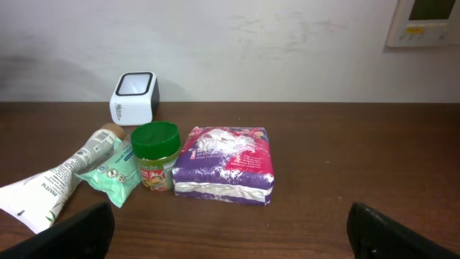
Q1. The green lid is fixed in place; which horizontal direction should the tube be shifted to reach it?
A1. Right

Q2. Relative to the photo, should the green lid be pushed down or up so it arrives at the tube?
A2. Down

